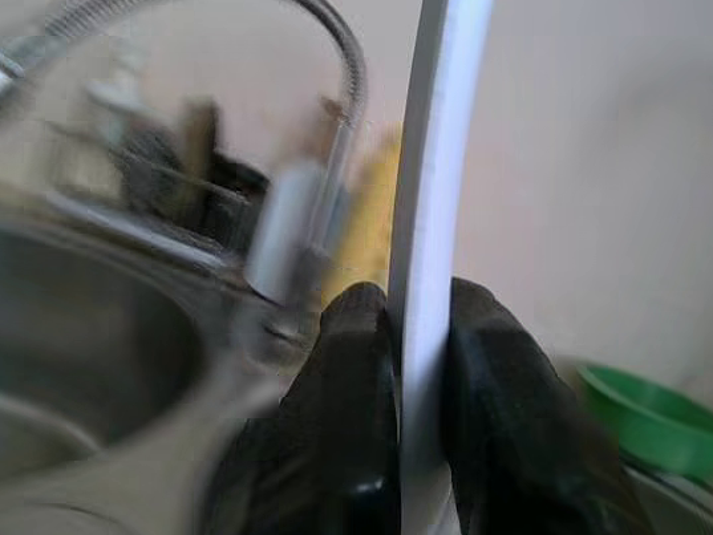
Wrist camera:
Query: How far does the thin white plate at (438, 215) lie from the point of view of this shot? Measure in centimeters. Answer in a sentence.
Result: That's 7.3 centimetres.
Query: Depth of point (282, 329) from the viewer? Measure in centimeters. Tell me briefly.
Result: Roughly 43.3 centimetres from the viewpoint.
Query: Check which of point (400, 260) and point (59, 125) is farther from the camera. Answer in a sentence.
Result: Point (59, 125) is deeper.
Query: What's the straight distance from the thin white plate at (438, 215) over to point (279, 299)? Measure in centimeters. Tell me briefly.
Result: About 41.9 centimetres.
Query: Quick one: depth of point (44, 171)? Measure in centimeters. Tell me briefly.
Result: Maybe 57.1 centimetres.
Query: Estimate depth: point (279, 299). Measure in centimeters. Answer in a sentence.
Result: I'd say 48.2 centimetres.
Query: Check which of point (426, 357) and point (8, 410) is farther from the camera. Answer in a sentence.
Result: It would be point (8, 410).
